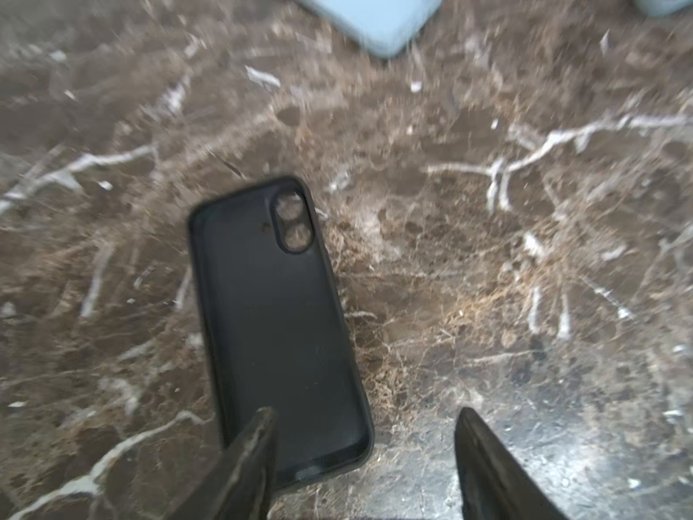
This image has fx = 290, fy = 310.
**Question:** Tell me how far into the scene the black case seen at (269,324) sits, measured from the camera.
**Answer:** 164 millimetres

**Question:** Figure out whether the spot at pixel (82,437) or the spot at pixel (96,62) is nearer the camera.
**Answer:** The spot at pixel (82,437)

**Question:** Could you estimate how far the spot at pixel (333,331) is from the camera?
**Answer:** 160 millimetres

